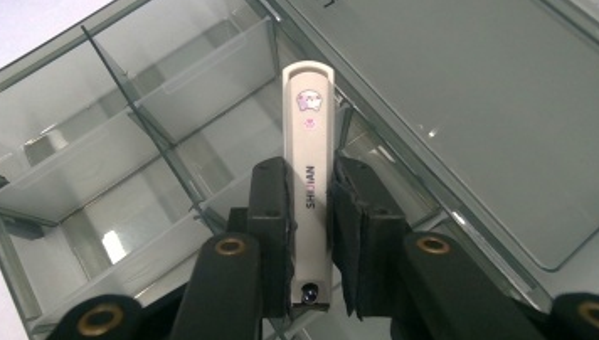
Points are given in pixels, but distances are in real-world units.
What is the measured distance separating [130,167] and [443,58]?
0.156 metres

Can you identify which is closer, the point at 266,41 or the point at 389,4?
the point at 266,41

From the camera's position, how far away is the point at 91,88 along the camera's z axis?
6.73 inches

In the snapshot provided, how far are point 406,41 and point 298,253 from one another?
135mm

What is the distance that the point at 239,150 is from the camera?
0.170 metres

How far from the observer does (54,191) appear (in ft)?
0.459

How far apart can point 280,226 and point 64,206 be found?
0.126 meters

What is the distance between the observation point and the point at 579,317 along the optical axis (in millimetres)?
58

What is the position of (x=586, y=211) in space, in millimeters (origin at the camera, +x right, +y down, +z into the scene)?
(116, 17, 156)

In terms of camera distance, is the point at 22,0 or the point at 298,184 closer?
the point at 298,184

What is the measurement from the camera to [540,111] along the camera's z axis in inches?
6.69

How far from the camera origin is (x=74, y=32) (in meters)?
0.144

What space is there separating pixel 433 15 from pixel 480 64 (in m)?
0.034

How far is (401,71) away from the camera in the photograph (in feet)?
0.582

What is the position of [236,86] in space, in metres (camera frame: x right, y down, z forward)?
(-0.029, -0.038, 0.164)

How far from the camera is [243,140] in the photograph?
17.1 centimetres

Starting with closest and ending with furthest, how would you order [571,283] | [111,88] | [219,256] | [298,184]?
[219,256] → [298,184] → [571,283] → [111,88]

